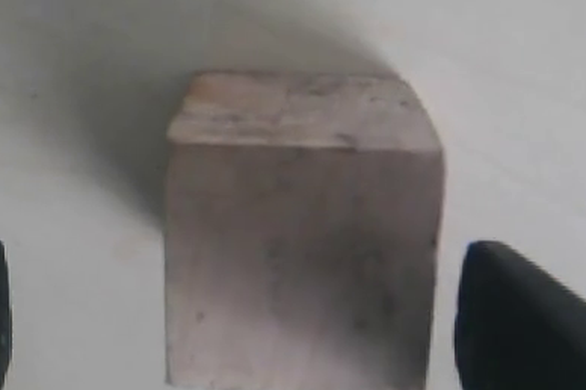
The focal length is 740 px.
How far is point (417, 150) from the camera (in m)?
0.100
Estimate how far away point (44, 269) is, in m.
0.156
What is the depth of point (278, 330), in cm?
10.8
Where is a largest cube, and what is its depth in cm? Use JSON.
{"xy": [305, 177], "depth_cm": 10.2}
